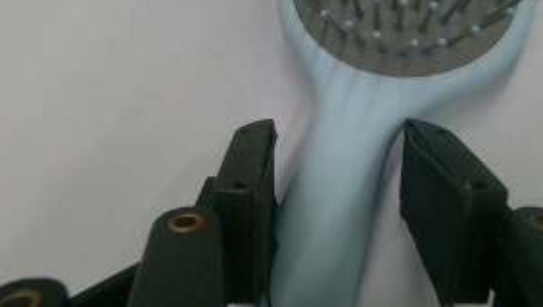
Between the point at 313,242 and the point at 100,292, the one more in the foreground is the point at 100,292.
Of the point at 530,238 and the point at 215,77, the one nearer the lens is the point at 530,238.
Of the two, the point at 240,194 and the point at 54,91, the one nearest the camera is the point at 240,194.
